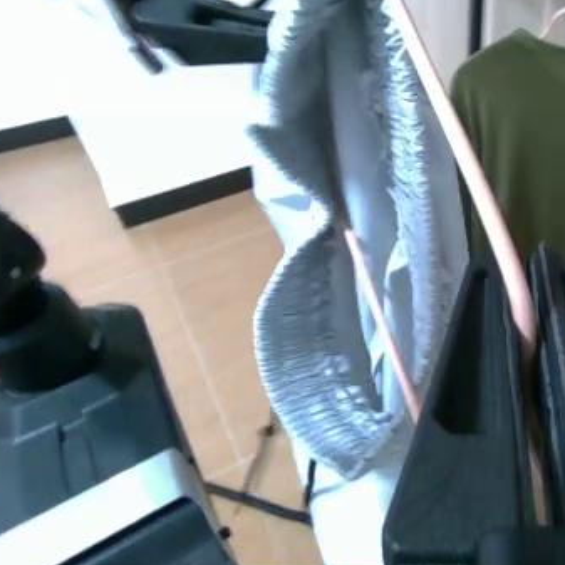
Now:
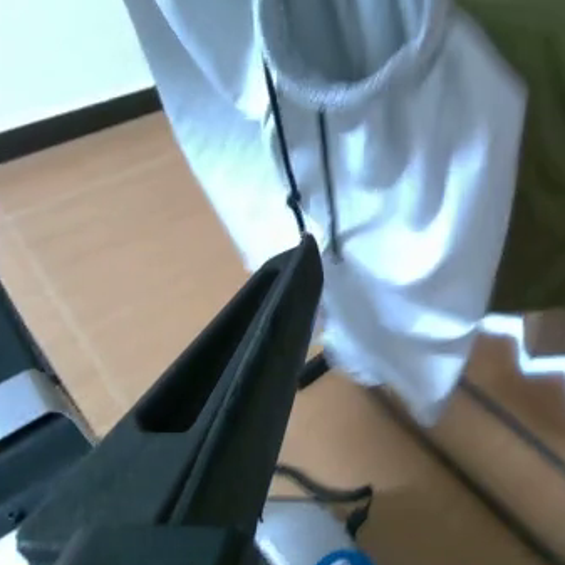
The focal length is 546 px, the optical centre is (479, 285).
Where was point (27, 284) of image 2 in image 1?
[171, 327]
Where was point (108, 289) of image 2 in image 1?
[236, 337]
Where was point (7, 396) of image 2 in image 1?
[149, 475]
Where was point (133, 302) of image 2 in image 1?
[256, 352]
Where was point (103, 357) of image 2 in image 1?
[225, 403]
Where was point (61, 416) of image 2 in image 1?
[188, 501]
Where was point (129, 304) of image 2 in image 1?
[253, 353]
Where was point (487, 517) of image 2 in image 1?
out of view
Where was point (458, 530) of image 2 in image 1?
out of view
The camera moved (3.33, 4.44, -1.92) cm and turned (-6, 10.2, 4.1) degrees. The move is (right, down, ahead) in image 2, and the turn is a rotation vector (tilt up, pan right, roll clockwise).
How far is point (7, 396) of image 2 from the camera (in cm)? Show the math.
Match in image 1: (149, 475)
Lens distortion: small
Without the rotation = (149, 475) rotated by (6, -10.2, -4.1) degrees = (29, 462)
Shift in y = 462 - 396 = 66 px
Pixels from centre = 462 - 285 = 177 px
Depth = (focal length × move down - pixels from centre × move ahead) / shift = (546 × 4.44 - 177 × (-1.92)) / 66 = (2424.24 - (-339.84)) / 66 = 2764.08 / 66 = 41.9 cm
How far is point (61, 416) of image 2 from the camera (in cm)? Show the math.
Match in image 1: (188, 501)
Lens distortion: small
Without the rotation = (188, 501) rotated by (6, -10.2, -4.1) degrees = (80, 483)
Shift in y = 483 - 416 = 67 px
Pixels from centre = 483 - 285 = 198 px
Depth = (focal length × move down - pixels from centre × move ahead) / shift = (546 × 4.44 - 198 × (-1.92)) / 67 = (2424.24 - (-380.16)) / 67 = 2804.4 / 67 = 41.9 cm
